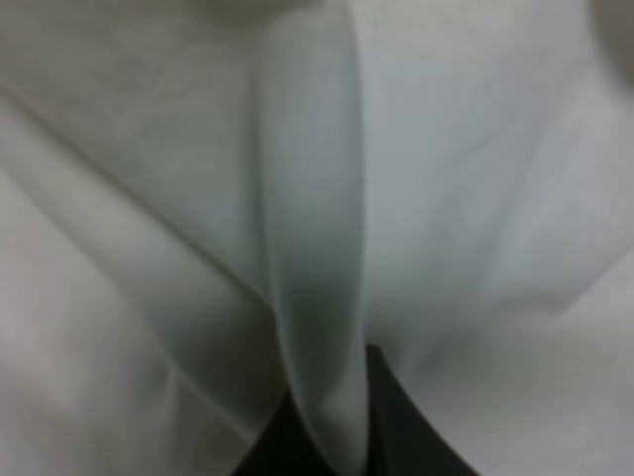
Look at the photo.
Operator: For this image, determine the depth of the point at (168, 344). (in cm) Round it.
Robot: The distance between the lens and the point at (168, 344) is 13 cm.
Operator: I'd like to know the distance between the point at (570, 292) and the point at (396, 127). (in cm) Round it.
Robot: The vector from the point at (570, 292) to the point at (396, 127) has a length of 6 cm.
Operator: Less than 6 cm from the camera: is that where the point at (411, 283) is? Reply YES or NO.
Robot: NO
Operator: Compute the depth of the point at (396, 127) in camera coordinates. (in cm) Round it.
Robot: Along the camera's viewing axis, the point at (396, 127) is 12 cm out.
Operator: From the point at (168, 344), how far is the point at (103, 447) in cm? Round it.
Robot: Measured point to point, the point at (168, 344) and the point at (103, 447) are 3 cm apart.
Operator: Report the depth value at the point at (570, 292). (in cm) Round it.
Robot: Seen from the camera, the point at (570, 292) lies at a depth of 14 cm.
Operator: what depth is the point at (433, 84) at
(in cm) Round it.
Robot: The camera sees the point at (433, 84) at a depth of 12 cm.
